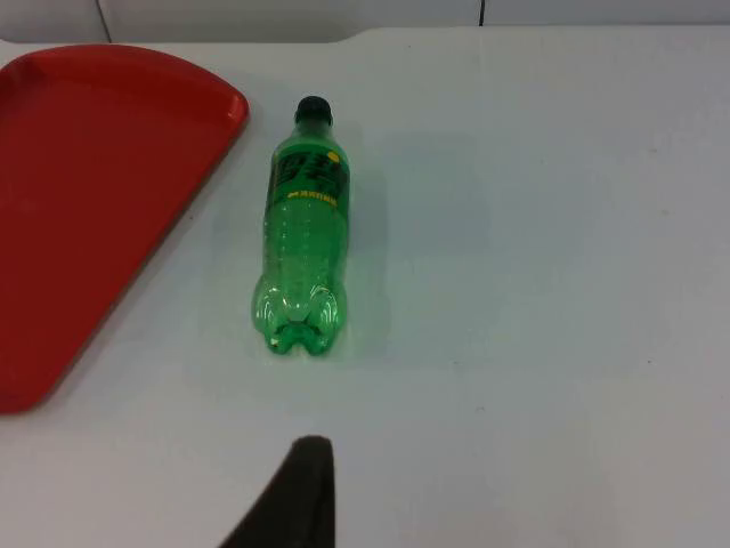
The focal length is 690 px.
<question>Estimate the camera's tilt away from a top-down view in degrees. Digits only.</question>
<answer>41</answer>
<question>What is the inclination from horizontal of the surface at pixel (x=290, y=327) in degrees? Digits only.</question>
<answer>80</answer>
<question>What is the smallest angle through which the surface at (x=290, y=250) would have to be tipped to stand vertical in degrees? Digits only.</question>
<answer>80</answer>
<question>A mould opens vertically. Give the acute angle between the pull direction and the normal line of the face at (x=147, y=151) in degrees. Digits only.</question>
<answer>1</answer>
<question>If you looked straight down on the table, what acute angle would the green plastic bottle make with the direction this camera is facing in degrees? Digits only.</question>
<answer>3</answer>
